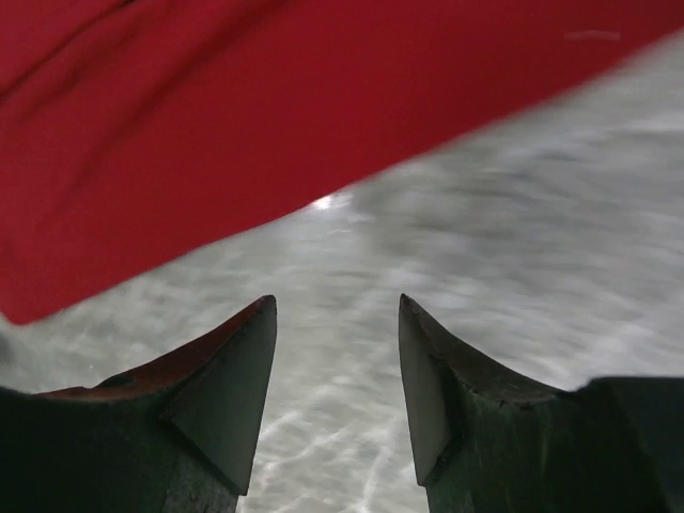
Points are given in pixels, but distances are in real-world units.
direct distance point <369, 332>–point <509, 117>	13 cm
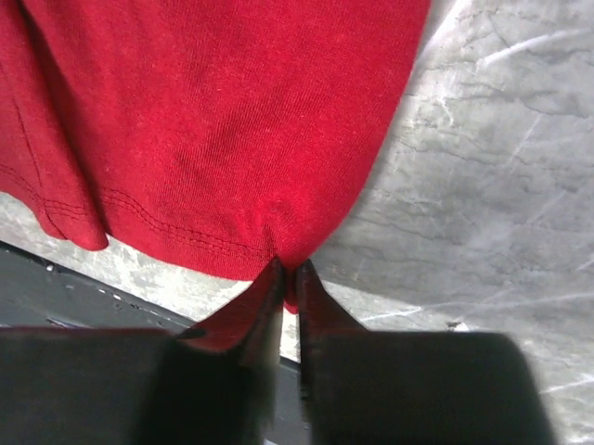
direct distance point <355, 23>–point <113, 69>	8 cm
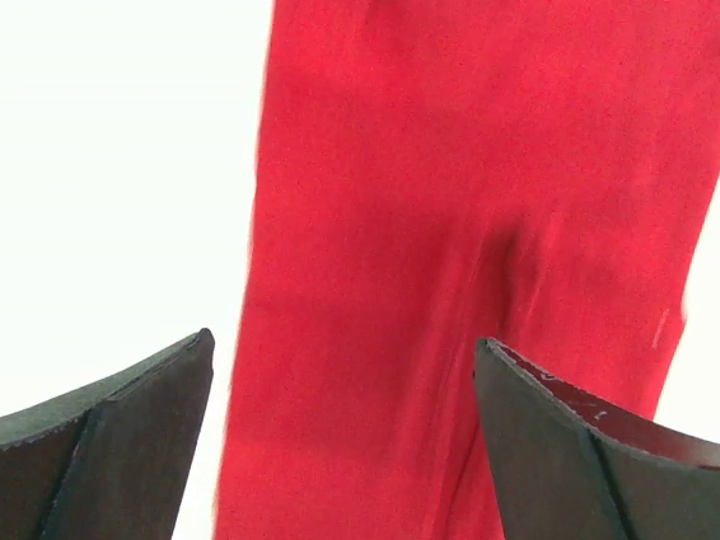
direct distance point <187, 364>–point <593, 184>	23 cm
